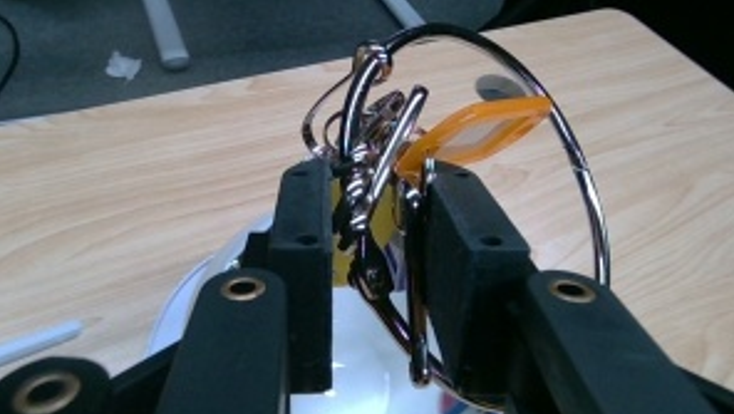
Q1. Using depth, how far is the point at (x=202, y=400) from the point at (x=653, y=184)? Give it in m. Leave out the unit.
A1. 0.482

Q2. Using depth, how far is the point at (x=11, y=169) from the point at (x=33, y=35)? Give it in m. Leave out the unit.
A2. 1.235

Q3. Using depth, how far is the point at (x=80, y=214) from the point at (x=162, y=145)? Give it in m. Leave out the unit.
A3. 0.079

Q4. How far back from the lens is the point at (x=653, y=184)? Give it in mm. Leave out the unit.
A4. 463

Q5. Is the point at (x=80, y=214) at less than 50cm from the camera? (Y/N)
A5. Y

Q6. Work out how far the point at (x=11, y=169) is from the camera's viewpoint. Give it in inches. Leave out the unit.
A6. 13.6

